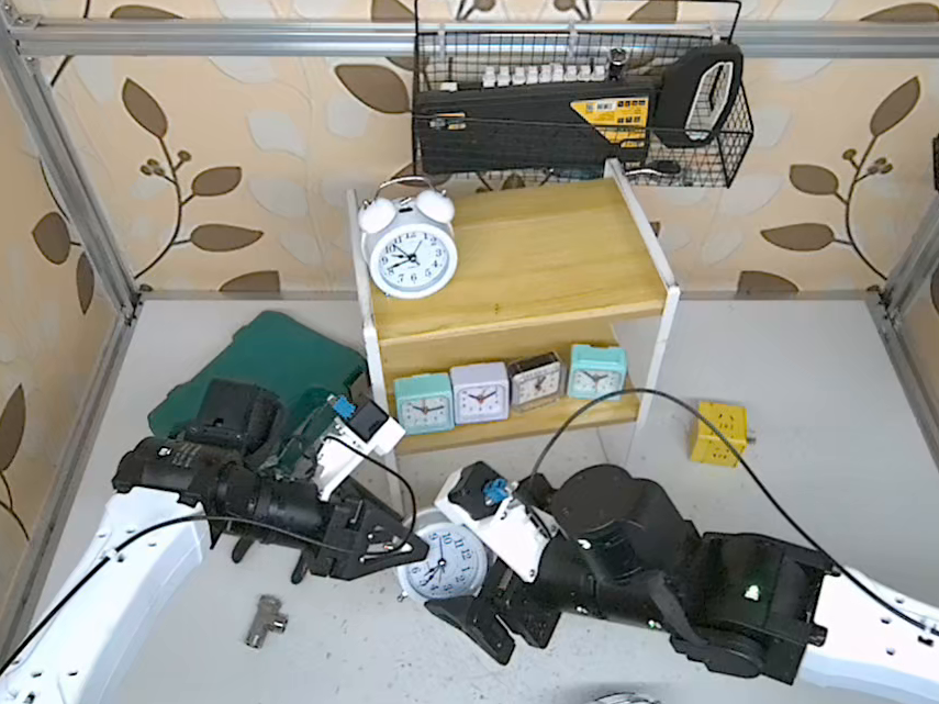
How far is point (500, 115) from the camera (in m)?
0.84
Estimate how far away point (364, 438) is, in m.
0.68
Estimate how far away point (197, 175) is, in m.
1.10
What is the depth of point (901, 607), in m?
0.47
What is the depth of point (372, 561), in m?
0.69
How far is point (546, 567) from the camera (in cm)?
59.1
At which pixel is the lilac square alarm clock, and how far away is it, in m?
(481, 391), 0.860 m
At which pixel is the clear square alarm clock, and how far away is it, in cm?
(534, 382), 87.5 cm
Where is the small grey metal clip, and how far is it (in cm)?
(268, 616), 89.9 cm
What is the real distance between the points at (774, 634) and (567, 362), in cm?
43.6
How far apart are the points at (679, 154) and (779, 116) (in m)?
0.18
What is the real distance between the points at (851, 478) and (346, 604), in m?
0.65
